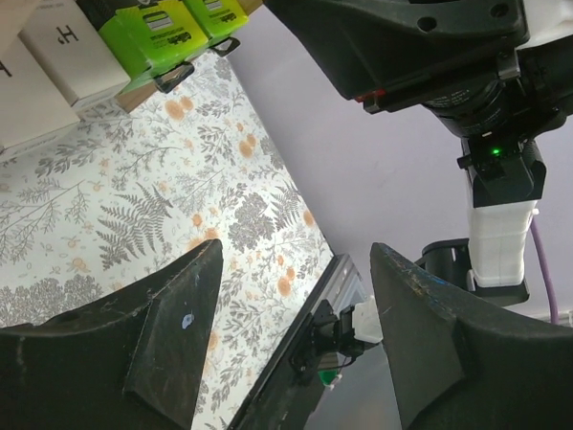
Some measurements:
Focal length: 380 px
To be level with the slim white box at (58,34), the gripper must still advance 0.18m.
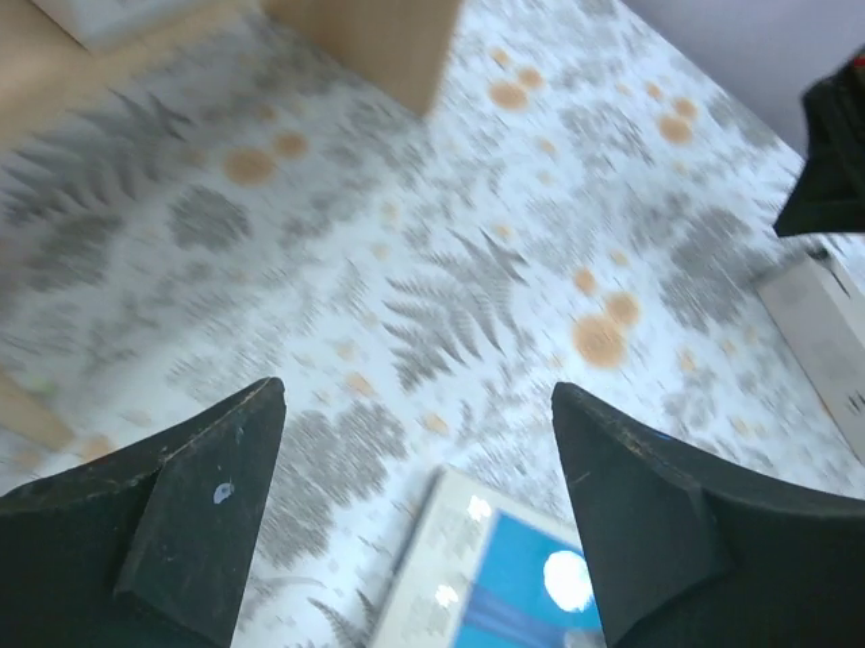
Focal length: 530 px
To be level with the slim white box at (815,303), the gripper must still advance 0.21m.
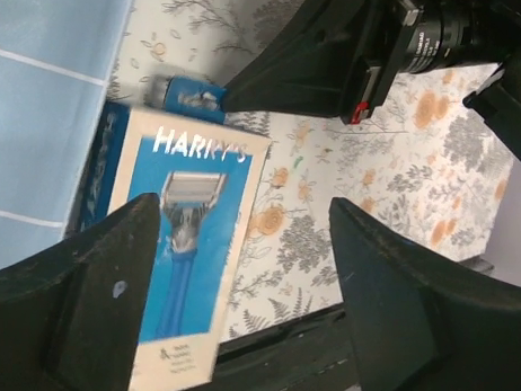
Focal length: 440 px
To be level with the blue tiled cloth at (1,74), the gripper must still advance 0.09m.
